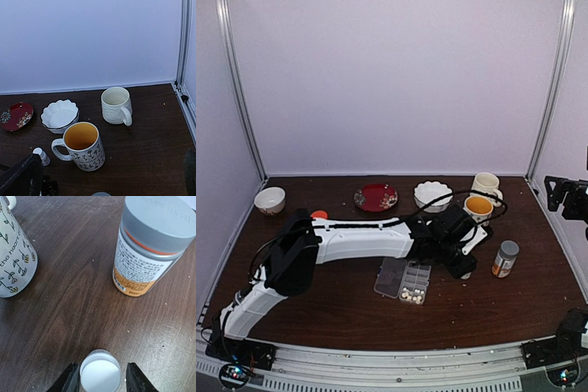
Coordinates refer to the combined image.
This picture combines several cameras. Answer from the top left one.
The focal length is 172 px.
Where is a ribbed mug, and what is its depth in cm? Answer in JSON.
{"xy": [116, 105], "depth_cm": 50.4}
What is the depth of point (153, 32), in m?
0.61
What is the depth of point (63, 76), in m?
0.72
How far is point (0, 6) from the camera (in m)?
0.55
